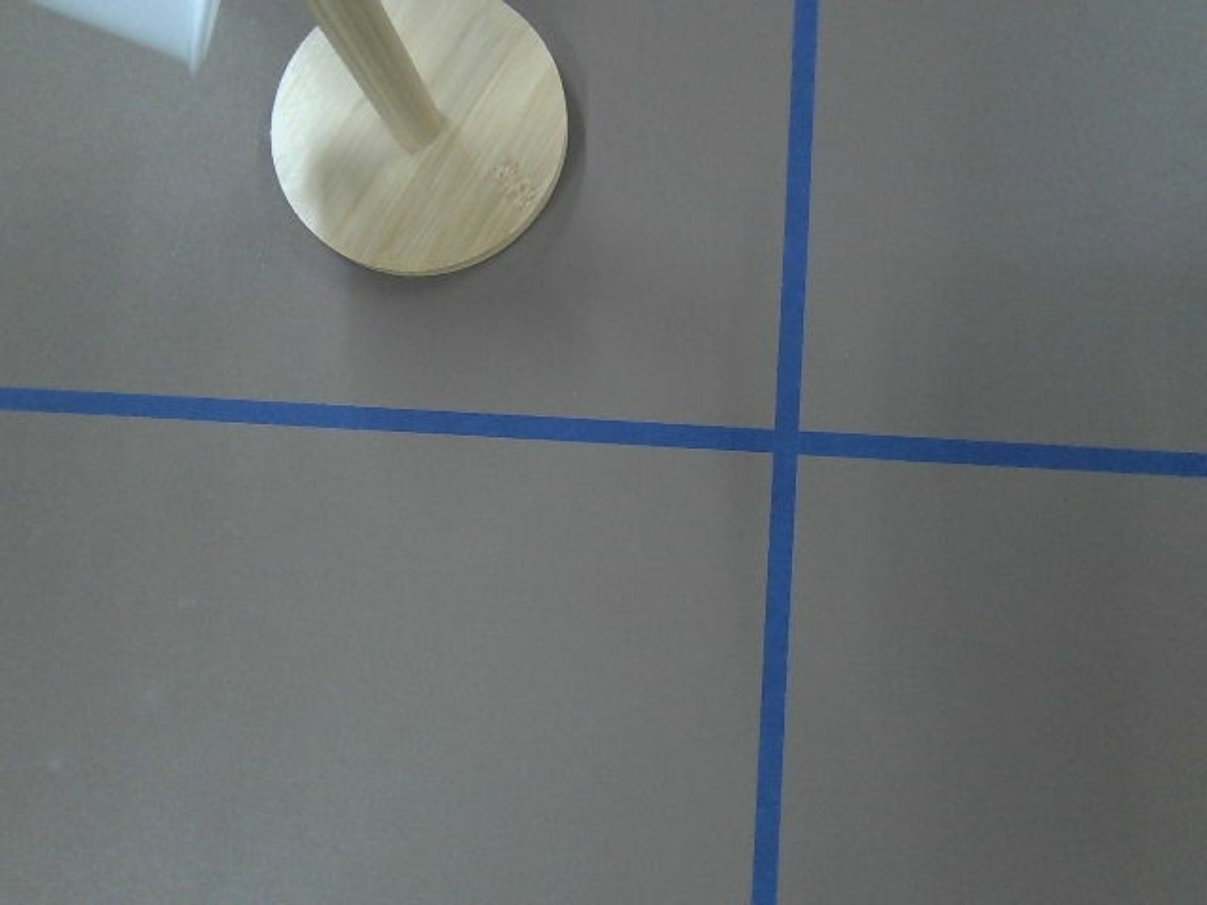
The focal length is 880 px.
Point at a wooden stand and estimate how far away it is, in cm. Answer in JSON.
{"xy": [417, 151], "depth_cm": 37.3}
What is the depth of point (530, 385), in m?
0.377
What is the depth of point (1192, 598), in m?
0.356
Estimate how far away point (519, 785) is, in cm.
36.7
